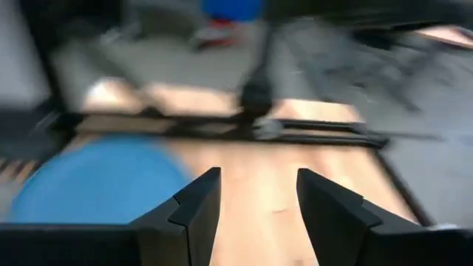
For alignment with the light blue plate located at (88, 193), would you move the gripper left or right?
left
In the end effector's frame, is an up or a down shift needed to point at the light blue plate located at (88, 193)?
down
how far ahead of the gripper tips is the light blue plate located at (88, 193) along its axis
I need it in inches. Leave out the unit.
9.1
